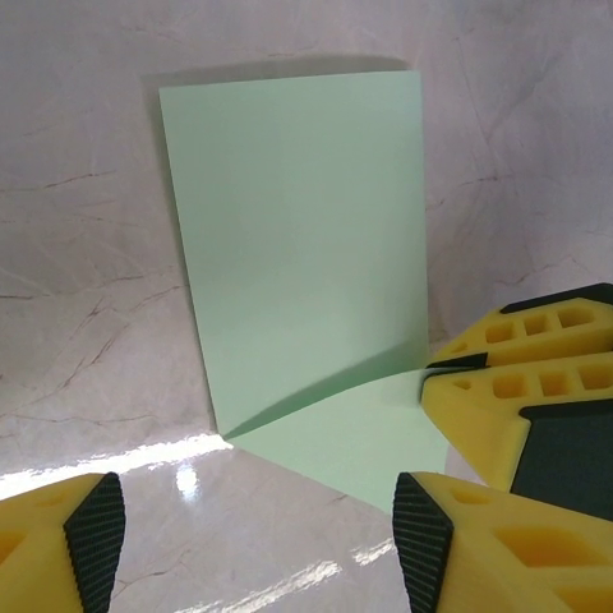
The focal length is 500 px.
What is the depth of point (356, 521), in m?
0.195
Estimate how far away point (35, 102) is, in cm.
10.8
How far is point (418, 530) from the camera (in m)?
0.082
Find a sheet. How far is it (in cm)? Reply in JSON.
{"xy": [291, 217], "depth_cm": 15.2}
